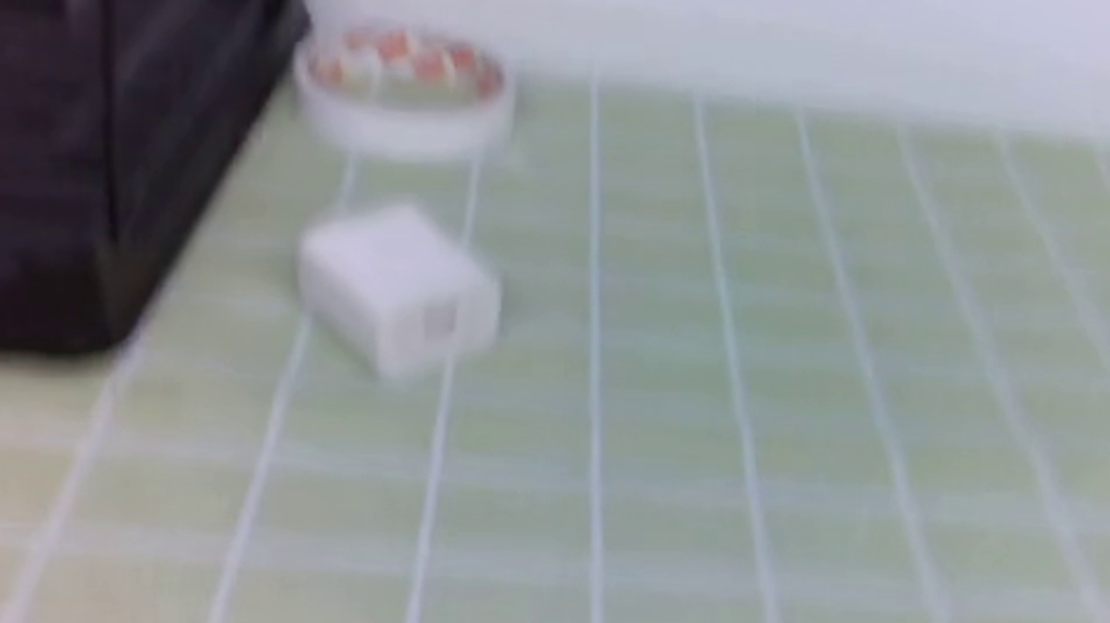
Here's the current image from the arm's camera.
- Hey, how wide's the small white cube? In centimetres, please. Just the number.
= 6.5
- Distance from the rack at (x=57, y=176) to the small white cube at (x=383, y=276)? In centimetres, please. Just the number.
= 11.2
